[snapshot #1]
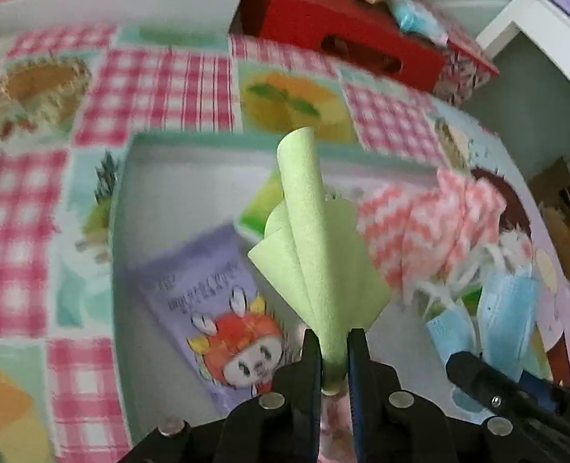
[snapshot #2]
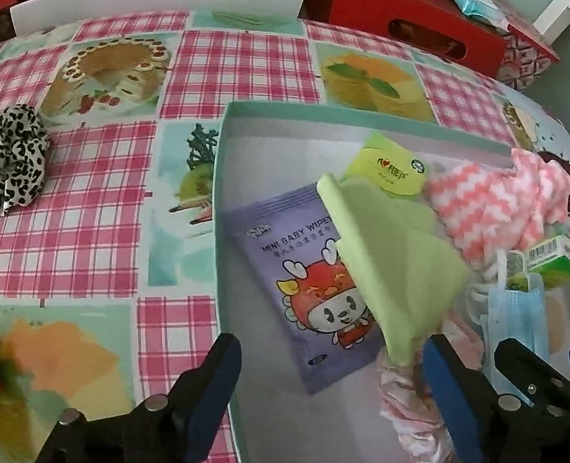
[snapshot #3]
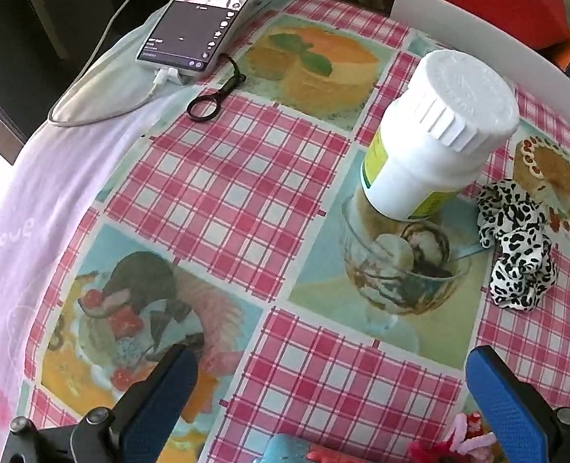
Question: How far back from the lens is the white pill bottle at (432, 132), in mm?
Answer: 117 millimetres

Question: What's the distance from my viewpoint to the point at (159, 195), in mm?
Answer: 191 millimetres

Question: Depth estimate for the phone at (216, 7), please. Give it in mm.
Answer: 225 millimetres

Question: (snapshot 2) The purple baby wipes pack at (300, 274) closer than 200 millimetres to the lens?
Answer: Yes

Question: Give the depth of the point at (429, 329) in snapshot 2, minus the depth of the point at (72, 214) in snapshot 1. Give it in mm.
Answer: -34 millimetres

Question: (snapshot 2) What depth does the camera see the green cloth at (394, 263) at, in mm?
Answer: 142 millimetres

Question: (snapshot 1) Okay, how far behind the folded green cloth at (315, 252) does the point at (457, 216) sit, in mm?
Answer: 110 millimetres

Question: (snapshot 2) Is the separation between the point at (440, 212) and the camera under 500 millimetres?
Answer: Yes

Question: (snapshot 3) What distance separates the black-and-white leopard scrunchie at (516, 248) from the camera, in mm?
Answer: 154 millimetres

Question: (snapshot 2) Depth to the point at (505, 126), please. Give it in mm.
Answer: 305 millimetres

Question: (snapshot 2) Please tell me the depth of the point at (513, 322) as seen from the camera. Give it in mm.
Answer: 156 millimetres

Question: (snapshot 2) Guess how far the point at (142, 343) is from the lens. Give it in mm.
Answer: 143 millimetres

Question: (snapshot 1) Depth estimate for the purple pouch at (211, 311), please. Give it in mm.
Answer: 147 millimetres

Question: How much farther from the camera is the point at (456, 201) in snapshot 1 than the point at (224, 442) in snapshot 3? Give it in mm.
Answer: 75 millimetres

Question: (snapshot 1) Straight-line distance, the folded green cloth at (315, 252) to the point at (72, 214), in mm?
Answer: 150 millimetres

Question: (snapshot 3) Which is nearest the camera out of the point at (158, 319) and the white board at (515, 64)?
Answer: The point at (158, 319)

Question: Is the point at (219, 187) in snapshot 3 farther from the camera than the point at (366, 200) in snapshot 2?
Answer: Yes

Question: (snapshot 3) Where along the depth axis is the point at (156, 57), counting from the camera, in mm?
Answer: 229 millimetres

